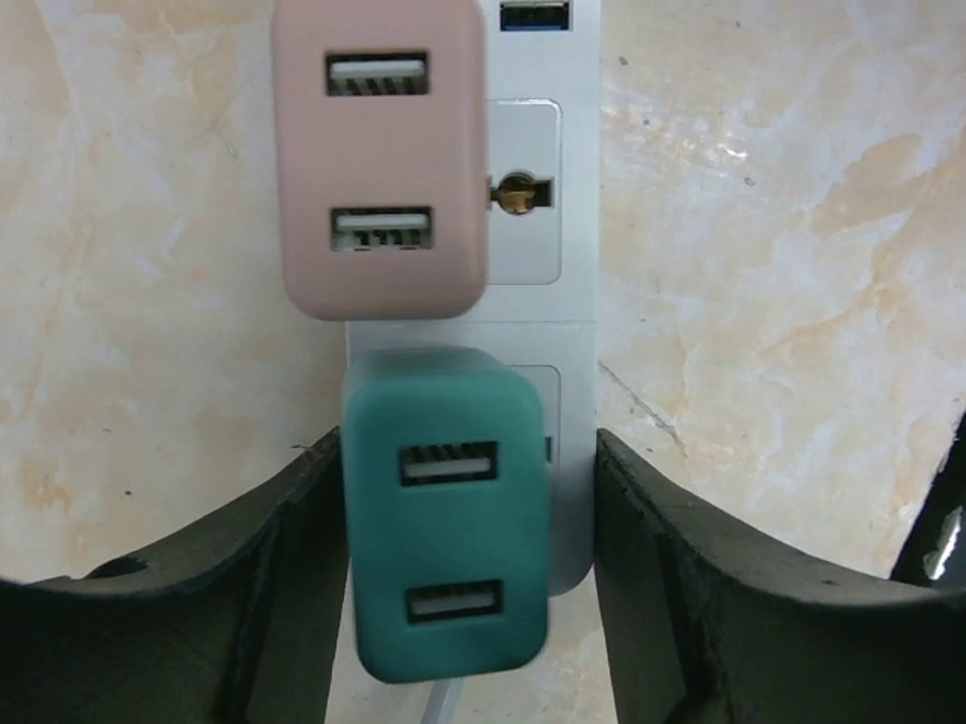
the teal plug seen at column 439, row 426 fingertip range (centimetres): 6.3
